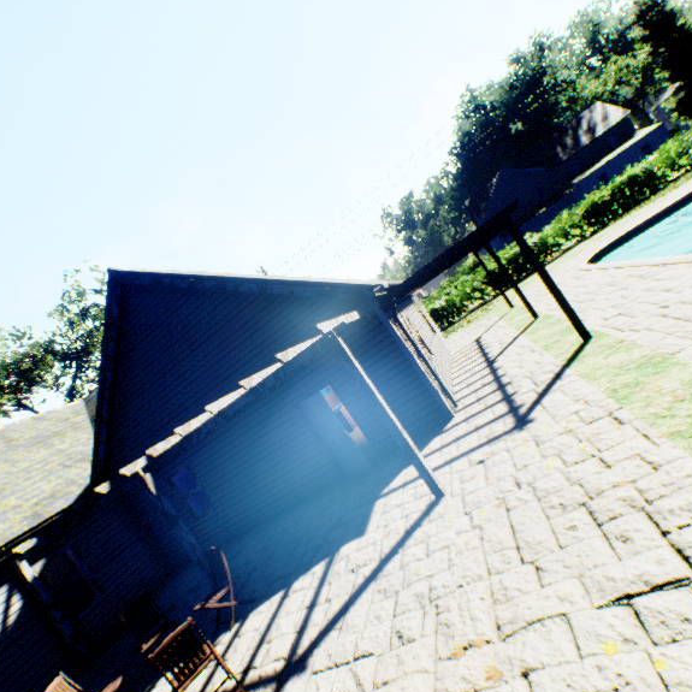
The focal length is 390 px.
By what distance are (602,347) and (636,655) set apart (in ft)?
19.7

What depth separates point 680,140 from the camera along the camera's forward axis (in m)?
22.2

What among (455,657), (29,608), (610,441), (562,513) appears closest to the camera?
(455,657)

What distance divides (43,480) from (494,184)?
205 feet

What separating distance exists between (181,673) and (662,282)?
1093cm

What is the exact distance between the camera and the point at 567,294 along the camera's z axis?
516 inches

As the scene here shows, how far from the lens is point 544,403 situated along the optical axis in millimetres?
6606

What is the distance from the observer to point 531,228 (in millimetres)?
57138

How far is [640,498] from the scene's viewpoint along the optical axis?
11.8ft

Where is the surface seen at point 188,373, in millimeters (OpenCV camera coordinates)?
(-4319, 786, 10337)

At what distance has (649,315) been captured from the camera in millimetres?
7333

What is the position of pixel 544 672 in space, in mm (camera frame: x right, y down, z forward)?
(1395, 2305, 2672)

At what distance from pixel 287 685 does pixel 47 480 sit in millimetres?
10965

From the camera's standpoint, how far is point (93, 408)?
644 inches

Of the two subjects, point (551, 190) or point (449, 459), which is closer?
point (449, 459)

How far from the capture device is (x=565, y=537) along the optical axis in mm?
3684

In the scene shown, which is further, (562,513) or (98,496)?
(98,496)

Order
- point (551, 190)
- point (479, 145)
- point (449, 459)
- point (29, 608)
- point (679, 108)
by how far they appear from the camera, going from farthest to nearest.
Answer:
point (479, 145) > point (551, 190) > point (679, 108) > point (29, 608) > point (449, 459)

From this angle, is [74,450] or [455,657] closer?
[455,657]

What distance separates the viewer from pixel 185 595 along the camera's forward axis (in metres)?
8.84

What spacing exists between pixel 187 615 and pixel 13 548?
15.2 ft

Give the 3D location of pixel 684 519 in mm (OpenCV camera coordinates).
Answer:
(2711, 1403, 3141)

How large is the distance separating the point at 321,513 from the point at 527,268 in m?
22.2
